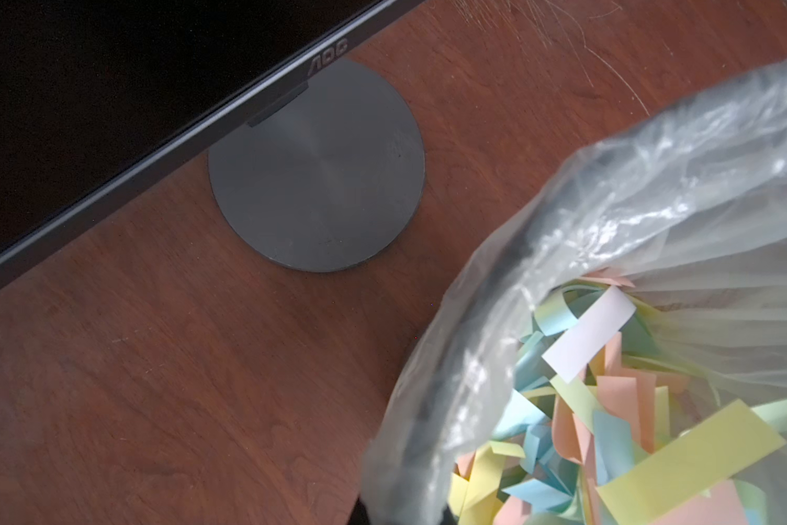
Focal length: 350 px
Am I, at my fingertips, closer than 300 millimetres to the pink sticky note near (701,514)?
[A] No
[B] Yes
B
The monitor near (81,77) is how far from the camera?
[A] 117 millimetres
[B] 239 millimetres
A
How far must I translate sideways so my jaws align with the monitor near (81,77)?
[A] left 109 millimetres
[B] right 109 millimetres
A
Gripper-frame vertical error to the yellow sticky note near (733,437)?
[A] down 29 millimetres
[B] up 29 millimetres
A
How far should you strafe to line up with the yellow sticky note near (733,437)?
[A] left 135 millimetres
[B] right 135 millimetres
B
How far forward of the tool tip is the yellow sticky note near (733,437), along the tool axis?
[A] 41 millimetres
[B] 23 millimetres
A
